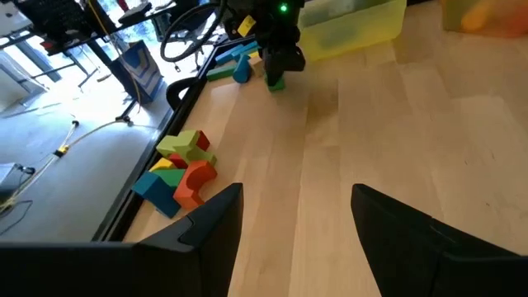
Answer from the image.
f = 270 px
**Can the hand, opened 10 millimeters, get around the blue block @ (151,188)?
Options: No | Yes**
No

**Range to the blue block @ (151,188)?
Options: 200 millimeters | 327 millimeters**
327 millimeters

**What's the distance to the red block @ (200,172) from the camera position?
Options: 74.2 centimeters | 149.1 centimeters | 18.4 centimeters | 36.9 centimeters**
36.9 centimeters

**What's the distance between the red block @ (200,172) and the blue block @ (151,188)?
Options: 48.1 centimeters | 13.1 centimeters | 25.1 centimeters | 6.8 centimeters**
6.8 centimeters

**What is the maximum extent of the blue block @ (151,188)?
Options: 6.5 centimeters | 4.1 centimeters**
6.5 centimeters

